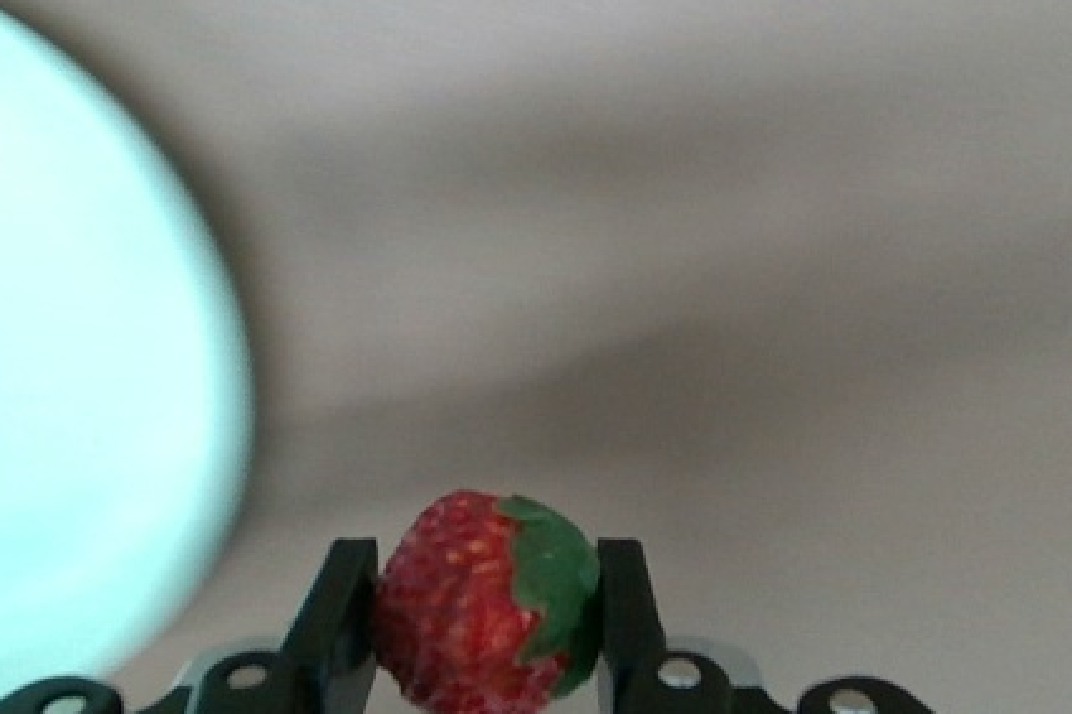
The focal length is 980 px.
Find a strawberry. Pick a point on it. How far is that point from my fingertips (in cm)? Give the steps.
Where the fingertips would meet: at (483, 595), depth ≈ 16.4 cm
Strawberry: at (483, 624), depth ≈ 13.2 cm
Forward = object depth - fingertip depth = 13.2 - 16.4 = -3.2 cm
Right of the fingertips ≈ 0.2 cm
Down from the fingertips ≈ -0.8 cm
Straight-line distance = sqrt(forward^2 + right^2 + down^2) = sqrt((-3.2)^2 + 0.2^2 + (-0.8)^2) = 3.3 cm
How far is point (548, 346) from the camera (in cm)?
24.8
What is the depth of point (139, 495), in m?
0.245
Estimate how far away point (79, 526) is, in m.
0.252
